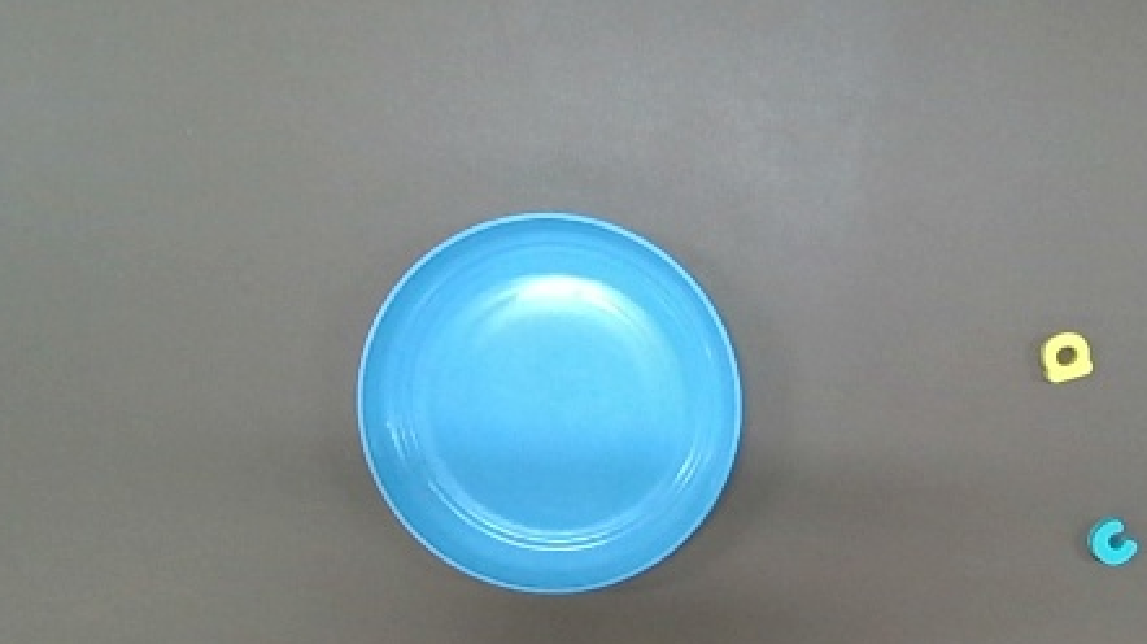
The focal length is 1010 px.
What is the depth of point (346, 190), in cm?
52.7
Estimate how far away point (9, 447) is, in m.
0.543
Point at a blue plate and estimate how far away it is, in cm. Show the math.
Position in the image: (551, 396)
Edges: (359, 402), (740, 402)
Apparent span = 740 - 359 = 381 px
Physical span ≈ 19.7 cm
Depth = focal length · physical span / apparent span = 1010 · 19.7 / 381 = 52.2 cm
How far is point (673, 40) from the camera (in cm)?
51.9
